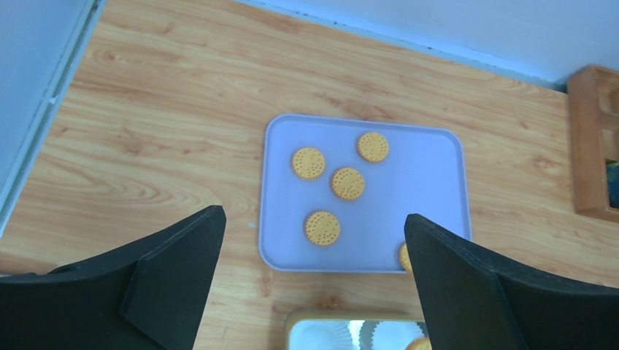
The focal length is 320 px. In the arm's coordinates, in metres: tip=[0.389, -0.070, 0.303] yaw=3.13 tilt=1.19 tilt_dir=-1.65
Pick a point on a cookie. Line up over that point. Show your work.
Cookie: at (321, 222)
Going straight down, the gripper lands at: (278, 256)
Error right in the image ≈ 0.055 m
Error up in the image ≈ 0.047 m
Image right, in the arm's axes = (cos(yaw), sin(yaw)) = (cos(3.13), sin(3.13)) = (-1.000, 0.012)
Image up, in the arm's axes = (-sin(yaw), cos(yaw)) = (-0.012, -1.000)
Move = error right × image right + error up × image up = 0.055 × (-1.000, 0.012) + 0.047 × (-0.012, -1.000) = (-0.056, -0.046) m
Goal = tip + move = (0.389, -0.070) + (-0.056, -0.046) = (0.333, -0.116) m
Length of the move = √((-0.056)² + (-0.046)²) = 0.072 m
Lined up before the move (within 0.02 m)? 0.072 ≥ 0.02, so no
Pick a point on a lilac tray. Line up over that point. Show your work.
Lilac tray: at (415, 182)
Going straight down, the gripper lands at: (278, 256)
Error right in the image ≈ 0.201 m
Error up in the image ≈ 0.115 m
Image right, in the arm's axes = (cos(yaw), sin(yaw)) = (cos(3.13), sin(3.13)) = (-1.000, 0.012)
Image up, in the arm's axes = (-sin(yaw), cos(yaw)) = (-0.012, -1.000)
Move = error right × image right + error up × image up = 0.201 × (-1.000, 0.012) + 0.115 × (-0.012, -1.000) = (-0.202, -0.113) m
Goal = tip + move = (0.389, -0.070) + (-0.202, -0.113) = (0.187, -0.183) m
Length of the move = √((-0.202)² + (-0.113)²) = 0.231 m
Lined up before the move (within 0.02 m)? 0.231 ≥ 0.02, so no
